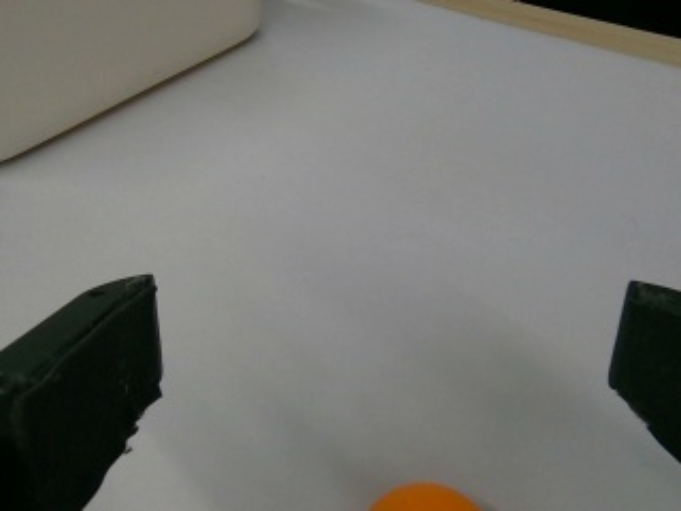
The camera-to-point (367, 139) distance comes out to 267 mm.
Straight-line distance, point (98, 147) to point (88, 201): 50 mm.
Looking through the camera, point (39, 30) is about 247 mm away.
